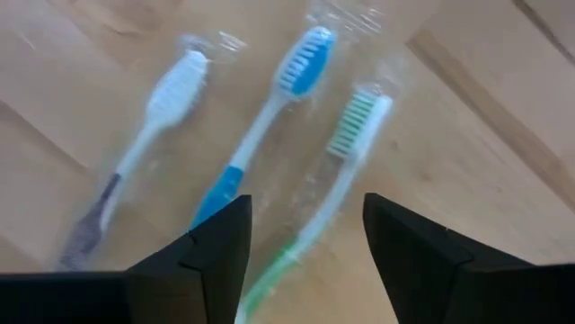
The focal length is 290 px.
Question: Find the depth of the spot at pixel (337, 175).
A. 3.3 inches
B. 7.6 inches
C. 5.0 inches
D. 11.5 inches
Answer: C

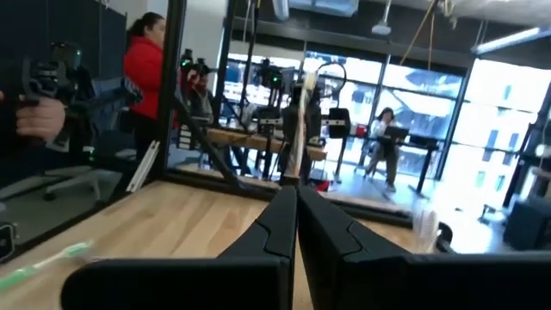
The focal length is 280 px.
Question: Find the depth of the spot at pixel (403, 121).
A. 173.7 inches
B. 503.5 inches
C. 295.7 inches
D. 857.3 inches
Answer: A

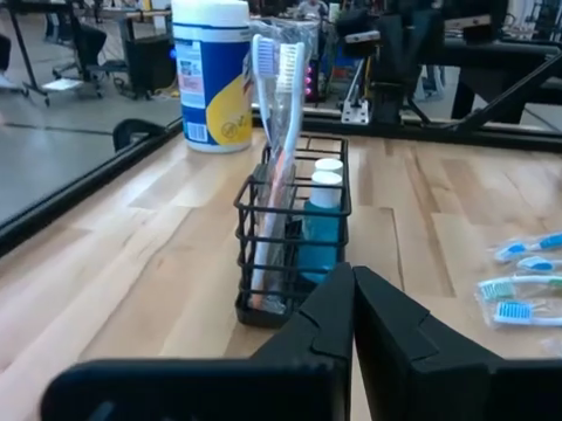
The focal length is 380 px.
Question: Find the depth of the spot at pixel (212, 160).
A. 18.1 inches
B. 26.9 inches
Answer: A

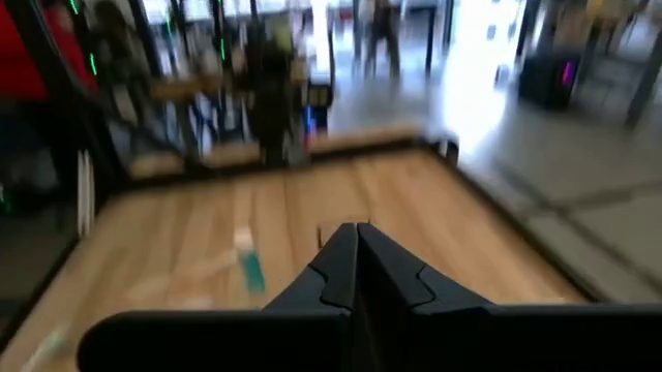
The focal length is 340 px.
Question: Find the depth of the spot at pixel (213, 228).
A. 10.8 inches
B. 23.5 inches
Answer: B

